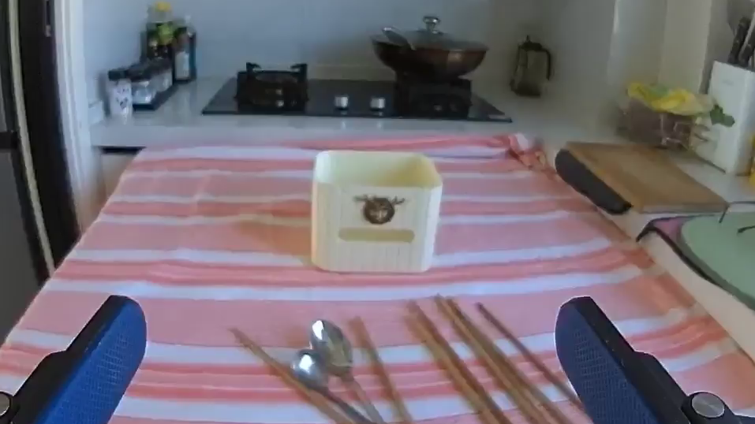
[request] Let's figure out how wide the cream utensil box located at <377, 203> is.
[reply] 0.156 metres
